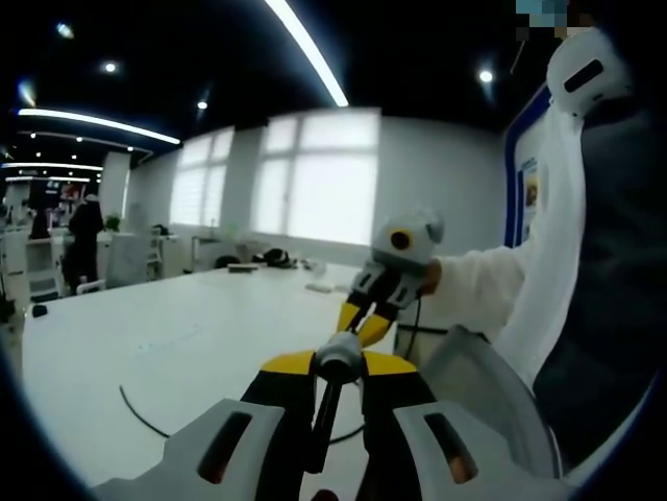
closer to viewer the gland located at (339, 356) vs the point at (483, 384) = gland located at (339, 356)
the point at (218, 308) depth estimate (metres) = 0.8
camera-to-point at (331, 290) distance (metres) = 1.2
the point at (398, 161) depth from viewpoint (metres) = 2.4
camera-to-point at (377, 205) distance (metres) = 2.5
farther from camera (the point at (215, 141) vs the point at (278, 253)) = point at (215, 141)
3D dist the gland located at (339, 356) to the point at (218, 308) (metres) = 0.8
